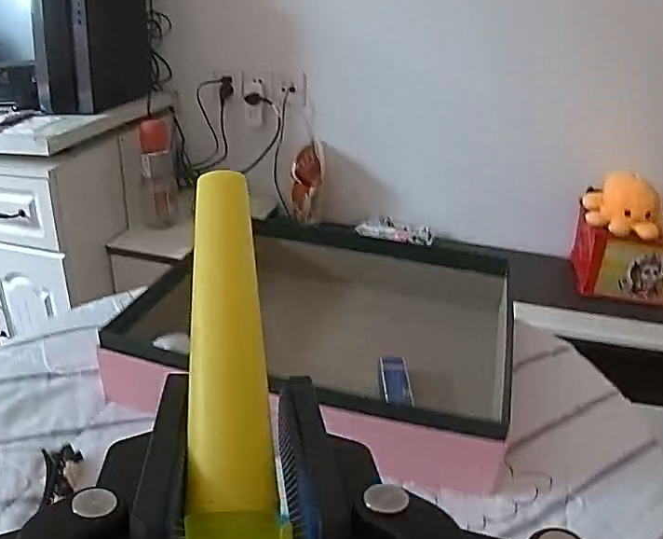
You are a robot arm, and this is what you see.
camera range to point 620,368 (m): 1.115
viewer distance to point 48,438 (m): 0.346
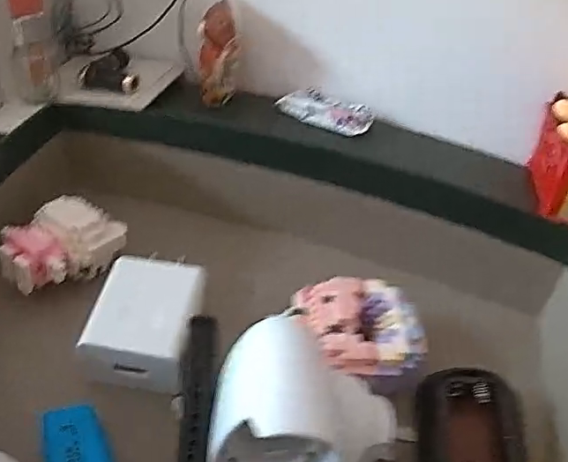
camera range to point 173,289 (m): 0.208
viewer distance to point 216,105 (m): 1.119
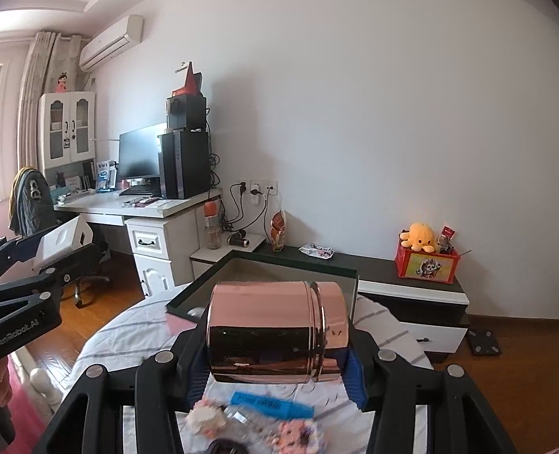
camera range to point 439,305 (m): 0.960
viewer distance to point 399,134 (m): 1.145
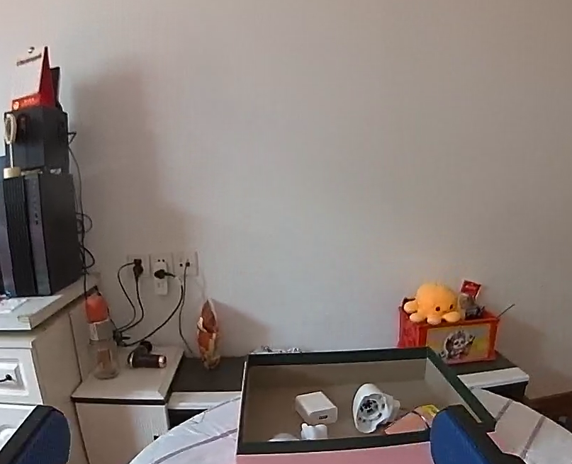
camera range to point 399,373 (m): 0.622
viewer distance to point 247,52 (m): 1.467
